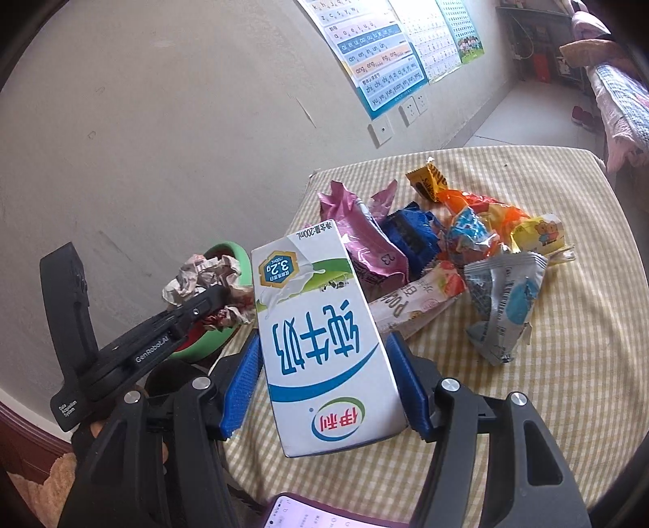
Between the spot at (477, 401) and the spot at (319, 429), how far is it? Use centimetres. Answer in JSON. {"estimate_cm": 5.7}
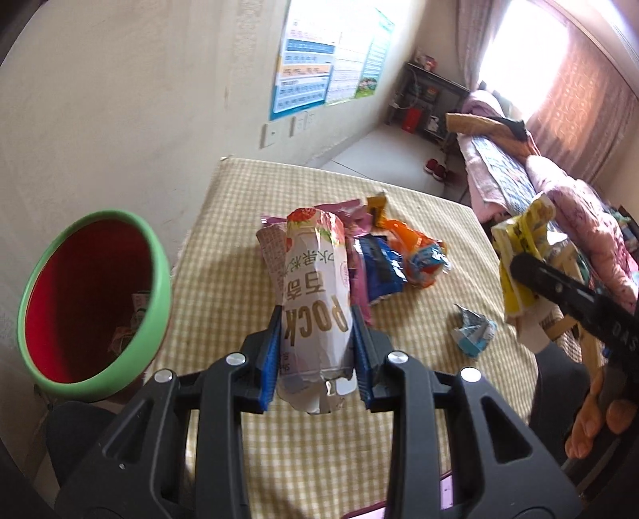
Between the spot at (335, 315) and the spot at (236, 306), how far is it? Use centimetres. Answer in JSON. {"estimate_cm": 17.7}
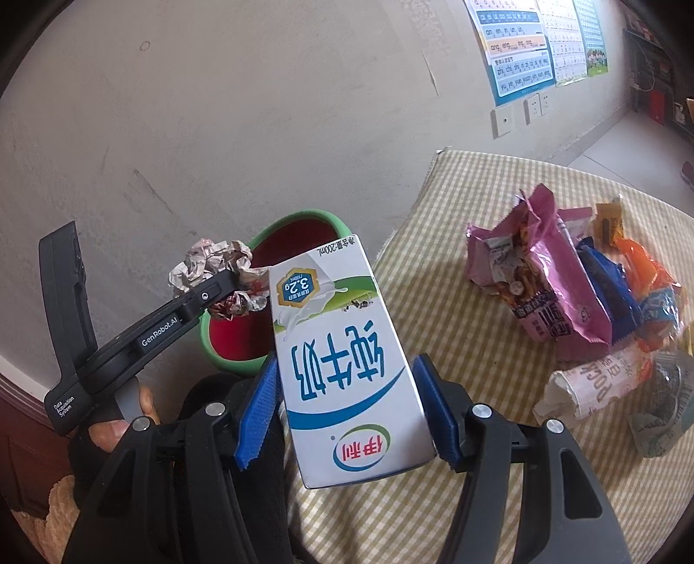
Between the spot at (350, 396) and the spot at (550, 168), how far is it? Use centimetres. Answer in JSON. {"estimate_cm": 39.8}
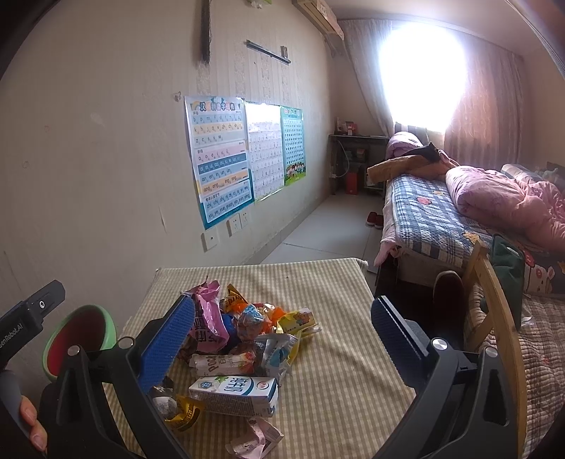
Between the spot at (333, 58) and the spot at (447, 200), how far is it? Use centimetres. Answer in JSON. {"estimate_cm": 251.8}
